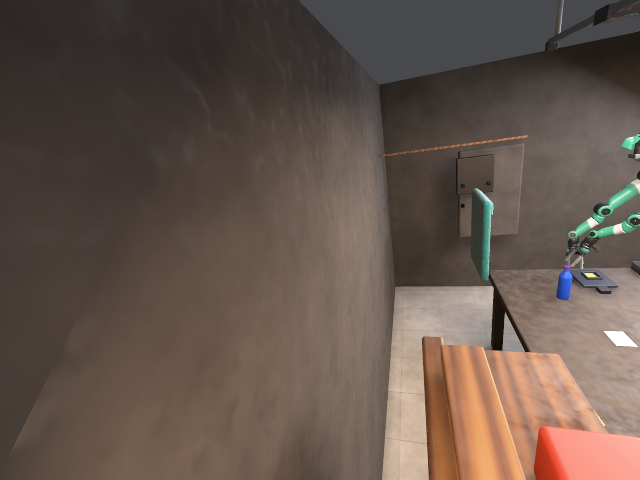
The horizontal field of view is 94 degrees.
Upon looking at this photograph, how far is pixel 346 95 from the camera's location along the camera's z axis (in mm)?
1406

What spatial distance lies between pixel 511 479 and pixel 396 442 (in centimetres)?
205.6

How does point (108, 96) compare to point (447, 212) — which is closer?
point (108, 96)

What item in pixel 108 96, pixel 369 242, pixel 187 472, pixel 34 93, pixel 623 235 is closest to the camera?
pixel 34 93

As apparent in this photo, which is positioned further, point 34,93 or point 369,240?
point 369,240

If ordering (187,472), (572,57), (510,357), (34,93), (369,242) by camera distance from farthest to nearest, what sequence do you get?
(572,57) → (369,242) → (510,357) → (187,472) → (34,93)

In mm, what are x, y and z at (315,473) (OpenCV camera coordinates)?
(-11, 595, 759)

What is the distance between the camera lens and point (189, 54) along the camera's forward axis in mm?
392

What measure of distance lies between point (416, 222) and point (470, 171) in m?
0.93

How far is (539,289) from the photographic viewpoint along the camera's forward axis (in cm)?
217.1

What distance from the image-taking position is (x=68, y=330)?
240 millimetres

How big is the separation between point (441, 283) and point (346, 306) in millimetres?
3010

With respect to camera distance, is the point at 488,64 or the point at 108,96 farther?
the point at 488,64

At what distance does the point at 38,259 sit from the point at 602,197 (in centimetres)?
416.8

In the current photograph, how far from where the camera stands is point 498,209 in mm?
2975

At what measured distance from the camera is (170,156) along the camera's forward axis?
0.35 metres

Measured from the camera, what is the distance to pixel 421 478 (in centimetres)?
185.6

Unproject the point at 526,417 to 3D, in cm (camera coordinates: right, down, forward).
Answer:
(43.6, 37.4, 62.9)

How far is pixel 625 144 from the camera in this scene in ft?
5.82

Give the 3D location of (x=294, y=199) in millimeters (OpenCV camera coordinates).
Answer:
(-61, -97, 717)

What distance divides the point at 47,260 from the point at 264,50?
55.6 centimetres

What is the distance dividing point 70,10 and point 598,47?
3.84m

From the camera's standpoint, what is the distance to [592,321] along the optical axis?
179.8 centimetres
